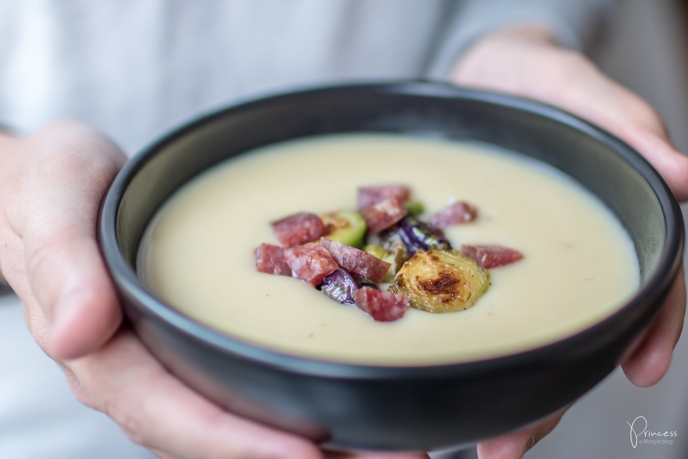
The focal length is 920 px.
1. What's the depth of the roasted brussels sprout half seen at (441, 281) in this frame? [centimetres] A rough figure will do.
~26 centimetres
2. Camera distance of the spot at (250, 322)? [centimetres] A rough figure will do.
~25 centimetres
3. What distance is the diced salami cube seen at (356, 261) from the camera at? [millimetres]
~272 millimetres
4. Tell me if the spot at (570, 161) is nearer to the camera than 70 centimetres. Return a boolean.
true
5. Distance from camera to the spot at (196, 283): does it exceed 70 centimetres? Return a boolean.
false
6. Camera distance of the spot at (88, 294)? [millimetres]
~236 millimetres
